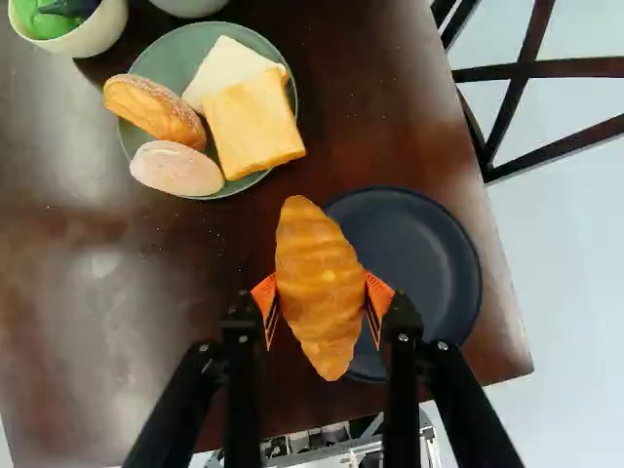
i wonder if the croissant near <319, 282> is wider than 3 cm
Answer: yep
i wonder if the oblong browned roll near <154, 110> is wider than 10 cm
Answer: nope
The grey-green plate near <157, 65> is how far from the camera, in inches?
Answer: approx. 13.0 in
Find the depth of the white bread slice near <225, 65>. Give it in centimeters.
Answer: approx. 31.4 cm
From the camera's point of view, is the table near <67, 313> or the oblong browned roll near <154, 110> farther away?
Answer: the table
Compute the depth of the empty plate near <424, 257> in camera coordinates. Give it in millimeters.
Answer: approx. 322 mm
